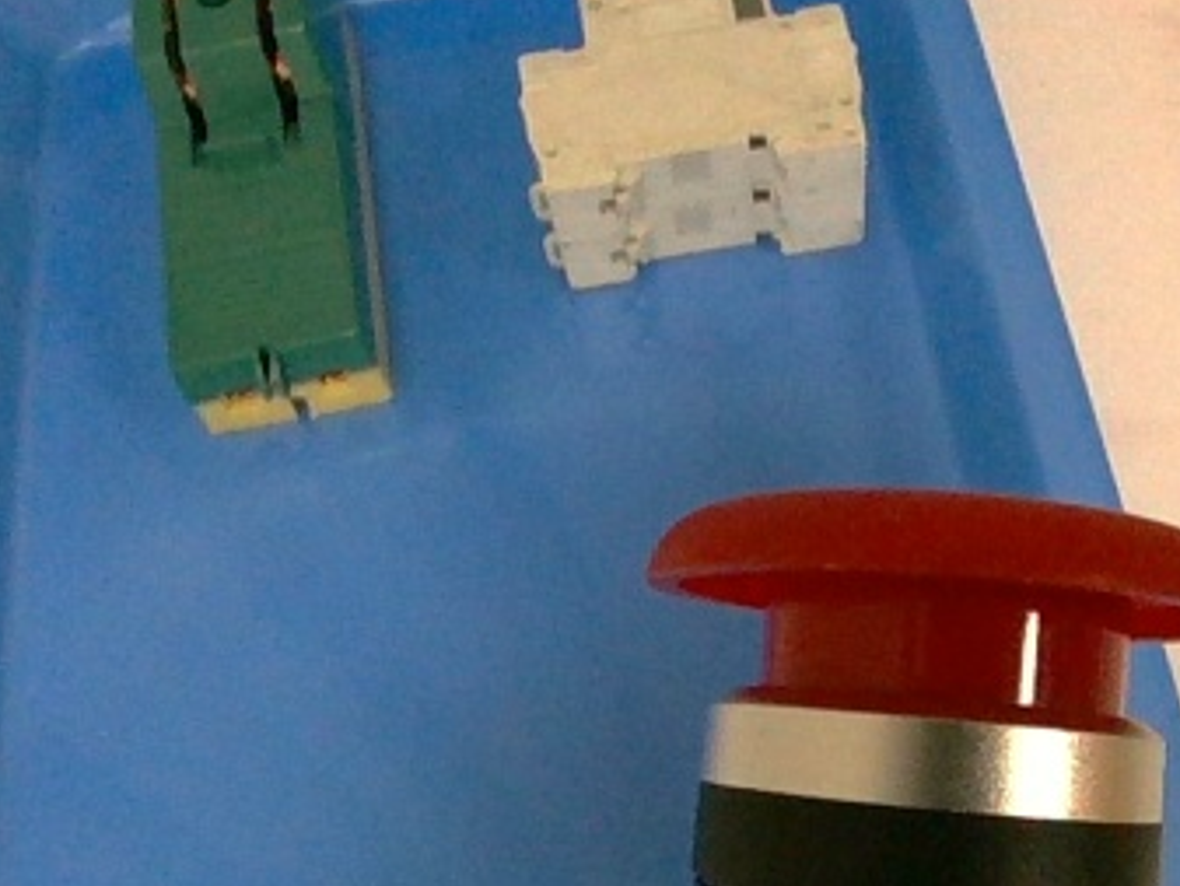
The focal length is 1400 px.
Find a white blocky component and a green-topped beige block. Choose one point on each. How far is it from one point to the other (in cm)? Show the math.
White blocky component: at (688, 134), depth ≈ 30.7 cm
Green-topped beige block: at (250, 201), depth ≈ 31.3 cm
Gap across the image ≈ 9.9 cm
Depth gap = 31.3 − 30.7 = 0.6 cm
Total distance = √(gap across the image² + depth gap²) = √(9.9² + 0.6²) = 9.9 cm
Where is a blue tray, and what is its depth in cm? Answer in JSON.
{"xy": [295, 828], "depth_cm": 28.6}
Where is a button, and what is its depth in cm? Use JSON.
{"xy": [950, 572], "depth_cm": 7.9}
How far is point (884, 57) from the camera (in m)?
0.343
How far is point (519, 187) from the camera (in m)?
0.349
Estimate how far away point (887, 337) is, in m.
0.326
